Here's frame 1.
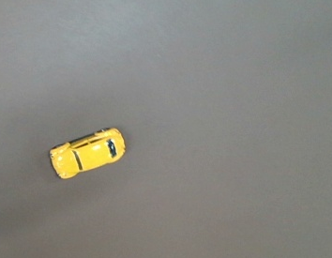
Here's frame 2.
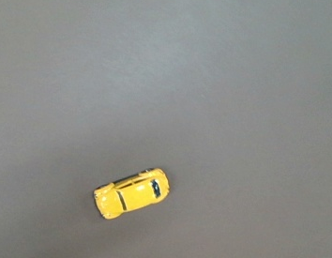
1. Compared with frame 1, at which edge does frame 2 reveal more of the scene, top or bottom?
top
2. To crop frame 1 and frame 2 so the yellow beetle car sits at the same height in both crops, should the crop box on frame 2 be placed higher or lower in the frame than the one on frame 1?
lower
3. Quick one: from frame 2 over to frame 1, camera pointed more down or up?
down
